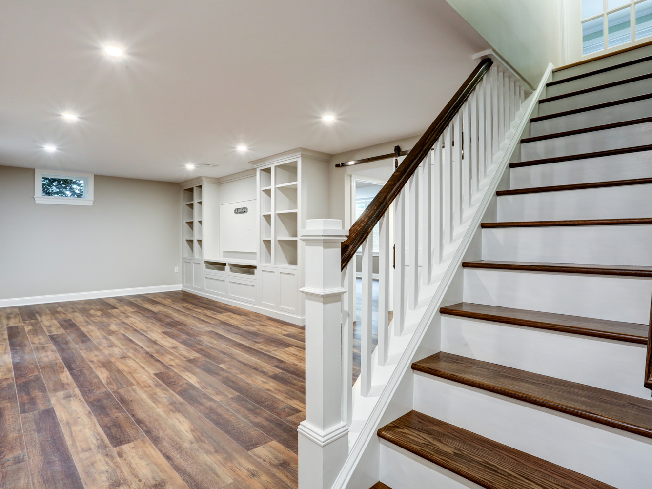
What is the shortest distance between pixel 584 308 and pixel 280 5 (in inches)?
76.1

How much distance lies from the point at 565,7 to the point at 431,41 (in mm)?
2536

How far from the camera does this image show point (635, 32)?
11.0ft

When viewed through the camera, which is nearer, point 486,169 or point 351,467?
point 351,467

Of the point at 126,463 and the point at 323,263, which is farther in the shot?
the point at 126,463

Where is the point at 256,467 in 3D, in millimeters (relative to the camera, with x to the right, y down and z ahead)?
(-339, 1083, 1722)

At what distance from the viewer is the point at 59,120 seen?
11.0 ft

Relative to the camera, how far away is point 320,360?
3.95 feet

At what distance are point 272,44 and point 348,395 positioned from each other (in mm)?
1968

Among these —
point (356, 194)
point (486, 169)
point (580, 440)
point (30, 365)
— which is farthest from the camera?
point (356, 194)

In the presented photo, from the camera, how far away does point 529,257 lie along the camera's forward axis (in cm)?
177

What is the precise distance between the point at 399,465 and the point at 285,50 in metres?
2.24

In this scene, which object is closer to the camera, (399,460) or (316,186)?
(399,460)

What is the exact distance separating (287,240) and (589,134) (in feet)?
12.6

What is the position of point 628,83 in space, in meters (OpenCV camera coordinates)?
(2.10, -1.12, 2.54)

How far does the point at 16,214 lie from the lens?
5574mm

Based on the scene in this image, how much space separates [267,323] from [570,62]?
438cm

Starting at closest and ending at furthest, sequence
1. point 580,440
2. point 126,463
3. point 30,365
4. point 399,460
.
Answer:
point 580,440 < point 399,460 < point 126,463 < point 30,365

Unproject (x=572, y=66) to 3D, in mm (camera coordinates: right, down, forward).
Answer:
(2102, -1526, 3119)

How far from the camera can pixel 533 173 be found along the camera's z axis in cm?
220

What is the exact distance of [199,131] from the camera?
379cm

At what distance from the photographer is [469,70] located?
8.09 ft

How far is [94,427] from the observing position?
2079mm
